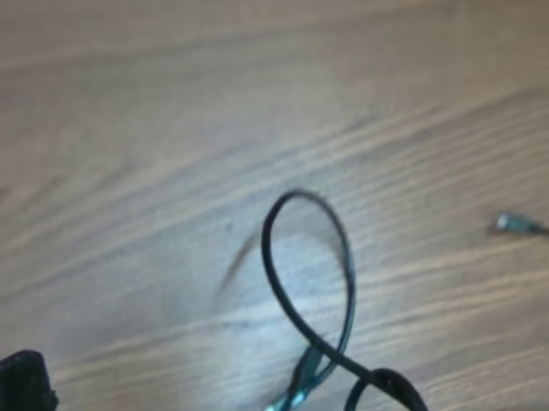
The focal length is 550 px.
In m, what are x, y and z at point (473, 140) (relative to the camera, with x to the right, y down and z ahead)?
(0.166, -0.055, 0.446)

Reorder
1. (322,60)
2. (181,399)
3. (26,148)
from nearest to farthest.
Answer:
(181,399) < (26,148) < (322,60)

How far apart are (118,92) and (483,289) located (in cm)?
31.3

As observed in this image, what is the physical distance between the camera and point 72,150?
1.327ft

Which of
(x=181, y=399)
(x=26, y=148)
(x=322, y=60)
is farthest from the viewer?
(x=322, y=60)

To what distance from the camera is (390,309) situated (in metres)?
0.40

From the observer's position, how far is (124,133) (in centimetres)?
41.2

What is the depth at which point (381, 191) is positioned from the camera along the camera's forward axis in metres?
0.42

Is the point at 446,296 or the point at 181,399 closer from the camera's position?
the point at 181,399

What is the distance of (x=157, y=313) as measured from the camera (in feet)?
1.25

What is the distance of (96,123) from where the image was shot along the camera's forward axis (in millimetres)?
412

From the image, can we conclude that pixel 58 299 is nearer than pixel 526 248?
Yes

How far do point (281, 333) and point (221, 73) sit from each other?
0.665ft

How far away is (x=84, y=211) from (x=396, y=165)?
0.764 ft

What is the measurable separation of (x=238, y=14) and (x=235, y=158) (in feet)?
0.41

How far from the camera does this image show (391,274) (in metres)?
0.41

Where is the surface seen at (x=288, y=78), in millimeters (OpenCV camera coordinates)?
(12, -101, 440)

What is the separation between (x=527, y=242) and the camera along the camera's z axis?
42.8cm

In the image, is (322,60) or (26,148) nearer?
(26,148)

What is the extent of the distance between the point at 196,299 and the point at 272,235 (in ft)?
0.23

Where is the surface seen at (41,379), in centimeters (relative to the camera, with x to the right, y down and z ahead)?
(-4.0, 3.0, 9.9)

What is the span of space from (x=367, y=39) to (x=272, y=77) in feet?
0.30

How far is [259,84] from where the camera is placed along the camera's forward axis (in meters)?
0.44
